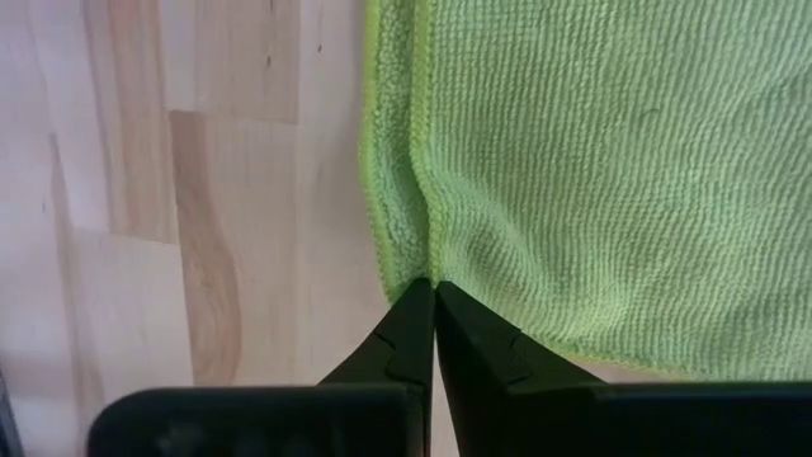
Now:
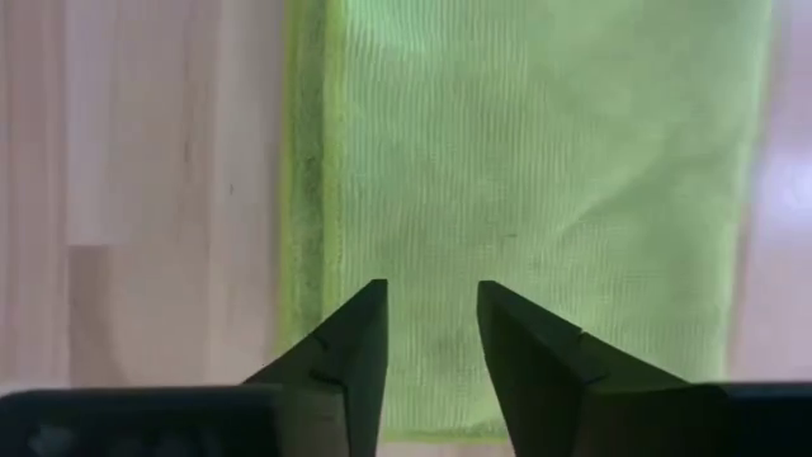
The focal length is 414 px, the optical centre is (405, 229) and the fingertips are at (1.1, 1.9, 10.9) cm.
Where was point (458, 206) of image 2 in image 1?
[585, 70]
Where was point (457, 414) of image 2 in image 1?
[555, 320]
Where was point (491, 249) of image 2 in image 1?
[623, 127]
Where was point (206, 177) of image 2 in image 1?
[291, 35]
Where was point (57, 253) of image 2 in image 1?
[160, 117]
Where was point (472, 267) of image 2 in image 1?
[594, 149]
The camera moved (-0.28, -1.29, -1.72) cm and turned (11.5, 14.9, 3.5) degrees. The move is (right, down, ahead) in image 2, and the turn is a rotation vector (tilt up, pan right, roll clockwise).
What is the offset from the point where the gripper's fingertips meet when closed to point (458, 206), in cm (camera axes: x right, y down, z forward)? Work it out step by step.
Same point in image 1: (585, 70)
Lens distortion: small
Without the rotation = (585, 70) rotated by (-11.5, -14.9, -3.5) degrees = (455, 161)
Parallax in y = 161 − 206 = -45 px
Pixels from centre = 161 − 229 = -68 px
Depth = (focal length × move down − pixels from centre × move ahead) / parallax = (414 × (-1.29) − (-68) × (-1.72)) / (-45) = (-534.06 − 116.96) / (-45) = -651.02 / (-45) = 14.5 cm
Right of the camera = (x − centre x) × depth / focal length = (458 − 405) × 14.5 / 414 = 1.9 cm
Down from the camera = (y − centre y) × depth / focal length = (206 − 229) × 14.5 / 414 = -0.8 cm
Offset = (right, down, depth) − fingertips = (1.9, -0.8, 14.5) − (1.1, 1.9, 10.9) = (0.8, -2.7, 3.6) cm
Would the fingertips close on that exact spot? no
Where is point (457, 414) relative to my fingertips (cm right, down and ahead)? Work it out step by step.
Same point in image 1: (555, 320)
Lens distortion: small
Without the rotation = (555, 320) rotated by (-11.5, -14.9, -3.5) degrees = (454, 398)
Parallax in y = 398 − 414 = -16 px
Pixels from centre = 398 − 229 = 169 px
Depth = (focal length × move down − pixels from centre × move ahead) / parallax = (414 × (-1.29) − 169 × (-1.72)) / (-16) = (-534.06 − (-290.68)) / (-16) = -243.38 / (-16) = 15.2 cm
Right of the camera = (x − centre x) × depth / focal length = (457 − 405) × 15.2 / 414 = 1.9 cm
Down from the camera = (y − centre y) × depth / focal length = (414 − 229) × 15.2 / 414 = 6.8 cm
Offset = (right, down, depth) − fingertips = (1.9, 6.8, 15.2) − (1.1, 1.9, 10.9) = (0.8, 4.9, 4.3) cm
Would the fingertips close on that exact spot? no
